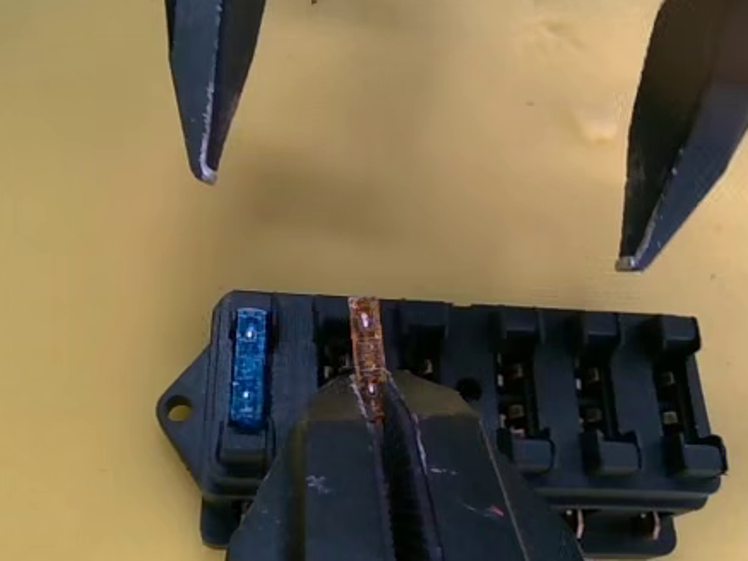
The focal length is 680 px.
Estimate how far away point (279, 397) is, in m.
0.119
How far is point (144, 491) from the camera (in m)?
0.130
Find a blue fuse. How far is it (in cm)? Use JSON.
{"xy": [249, 360], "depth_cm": 11.9}
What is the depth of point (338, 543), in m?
0.062
